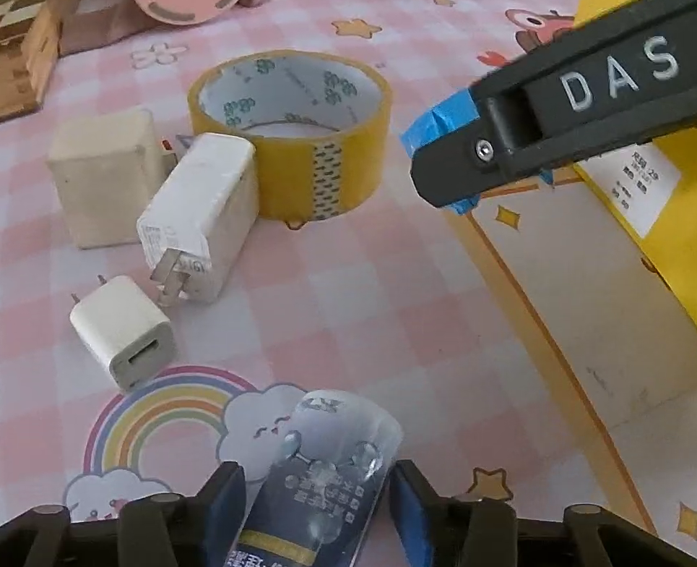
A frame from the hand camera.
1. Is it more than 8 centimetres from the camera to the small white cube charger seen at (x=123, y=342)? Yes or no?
yes
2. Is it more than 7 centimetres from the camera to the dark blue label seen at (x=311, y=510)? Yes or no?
yes
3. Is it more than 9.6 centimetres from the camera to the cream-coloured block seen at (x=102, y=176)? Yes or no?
yes
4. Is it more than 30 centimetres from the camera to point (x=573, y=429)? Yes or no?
no
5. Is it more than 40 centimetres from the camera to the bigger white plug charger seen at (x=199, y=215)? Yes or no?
no
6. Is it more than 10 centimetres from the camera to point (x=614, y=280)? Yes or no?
yes
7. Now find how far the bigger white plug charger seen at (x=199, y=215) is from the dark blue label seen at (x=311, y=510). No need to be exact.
11 centimetres
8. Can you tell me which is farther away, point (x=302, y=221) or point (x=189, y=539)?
point (x=302, y=221)
